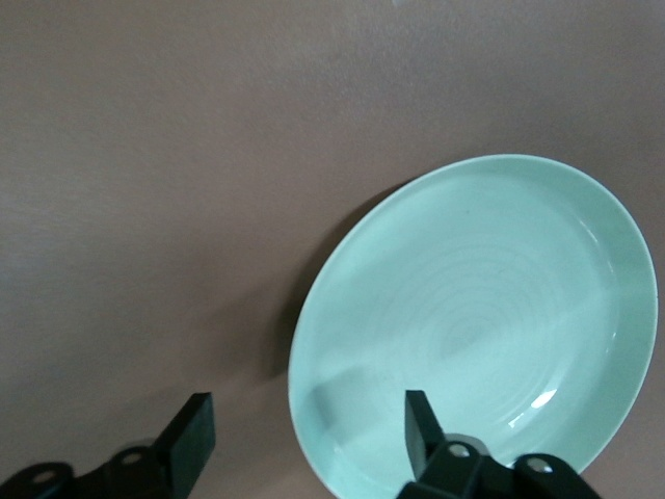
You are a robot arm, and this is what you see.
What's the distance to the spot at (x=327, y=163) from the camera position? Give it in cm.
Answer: 16.6 cm
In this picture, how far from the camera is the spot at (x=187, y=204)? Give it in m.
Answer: 0.157 m
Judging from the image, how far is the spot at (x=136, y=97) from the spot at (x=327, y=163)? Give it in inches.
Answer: 3.0 in
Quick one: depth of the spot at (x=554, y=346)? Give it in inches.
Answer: 8.2 in
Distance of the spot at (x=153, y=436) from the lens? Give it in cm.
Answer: 17.4 cm
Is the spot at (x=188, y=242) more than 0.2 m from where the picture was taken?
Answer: No
